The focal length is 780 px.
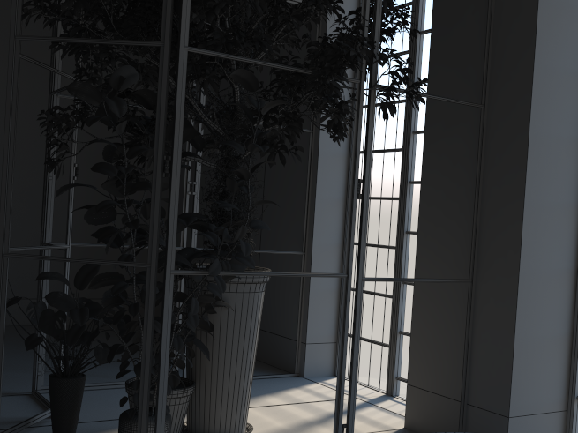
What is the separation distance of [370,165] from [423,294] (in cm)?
131

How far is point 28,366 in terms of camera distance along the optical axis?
7.01 metres

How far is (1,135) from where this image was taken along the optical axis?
9151 millimetres

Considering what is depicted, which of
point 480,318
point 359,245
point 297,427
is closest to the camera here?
point 359,245

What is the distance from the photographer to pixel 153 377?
4561 mm

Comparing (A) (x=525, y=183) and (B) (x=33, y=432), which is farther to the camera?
(B) (x=33, y=432)

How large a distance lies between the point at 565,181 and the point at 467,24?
1.25 meters

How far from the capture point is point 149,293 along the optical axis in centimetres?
393

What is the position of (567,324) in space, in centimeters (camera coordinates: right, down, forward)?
(180, 70, 492)

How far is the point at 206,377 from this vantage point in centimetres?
497

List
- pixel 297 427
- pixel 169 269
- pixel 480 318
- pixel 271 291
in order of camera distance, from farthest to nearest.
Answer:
1. pixel 271 291
2. pixel 297 427
3. pixel 480 318
4. pixel 169 269

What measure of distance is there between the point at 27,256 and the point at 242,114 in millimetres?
1633

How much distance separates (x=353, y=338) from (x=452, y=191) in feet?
4.41

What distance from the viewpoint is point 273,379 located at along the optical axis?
6.97 m

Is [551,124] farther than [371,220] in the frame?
No

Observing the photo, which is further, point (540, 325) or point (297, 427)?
point (297, 427)

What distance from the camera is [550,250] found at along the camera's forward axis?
15.8ft

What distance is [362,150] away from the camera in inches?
282

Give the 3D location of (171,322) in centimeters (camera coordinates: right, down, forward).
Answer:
(-63, 58, 429)

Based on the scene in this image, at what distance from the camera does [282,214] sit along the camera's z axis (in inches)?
300

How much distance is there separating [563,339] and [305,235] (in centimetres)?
287

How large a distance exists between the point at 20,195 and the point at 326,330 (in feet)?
13.8

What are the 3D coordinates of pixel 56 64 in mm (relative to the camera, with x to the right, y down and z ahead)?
(-1729, -1133, 6043)
